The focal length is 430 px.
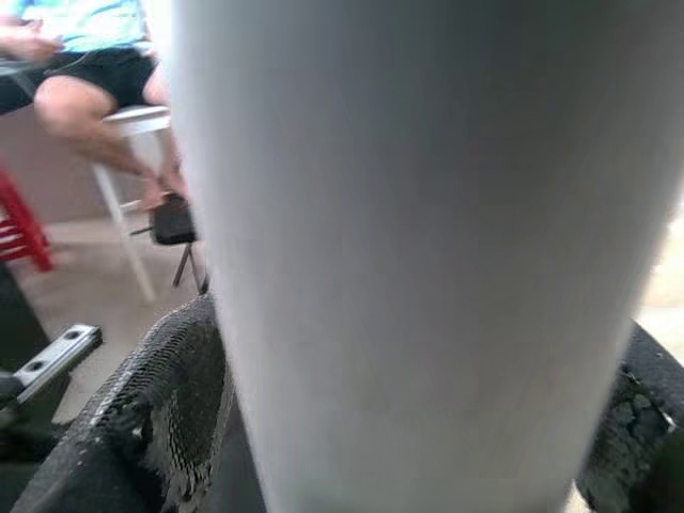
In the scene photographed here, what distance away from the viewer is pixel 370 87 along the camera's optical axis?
0.038 meters

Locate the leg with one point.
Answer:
[417, 258]

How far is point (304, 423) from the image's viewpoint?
0.182 feet

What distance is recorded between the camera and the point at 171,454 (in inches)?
2.45

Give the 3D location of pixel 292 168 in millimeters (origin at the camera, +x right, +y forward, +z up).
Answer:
(-4, 43, 8)

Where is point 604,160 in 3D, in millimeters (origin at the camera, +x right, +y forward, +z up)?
(26, 42, 9)

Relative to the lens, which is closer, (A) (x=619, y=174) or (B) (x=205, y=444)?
(A) (x=619, y=174)

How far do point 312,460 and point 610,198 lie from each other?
0.048m

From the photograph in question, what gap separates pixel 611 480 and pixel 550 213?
0.151 ft

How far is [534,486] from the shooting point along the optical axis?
0.197 feet

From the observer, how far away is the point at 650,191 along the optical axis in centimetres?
4.6

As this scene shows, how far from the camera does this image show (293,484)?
63mm

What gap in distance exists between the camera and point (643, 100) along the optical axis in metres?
0.040

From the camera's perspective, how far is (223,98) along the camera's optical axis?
4.3cm

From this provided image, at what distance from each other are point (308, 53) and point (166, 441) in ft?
0.178

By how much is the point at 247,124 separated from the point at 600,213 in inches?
1.47

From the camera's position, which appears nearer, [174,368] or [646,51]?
[646,51]
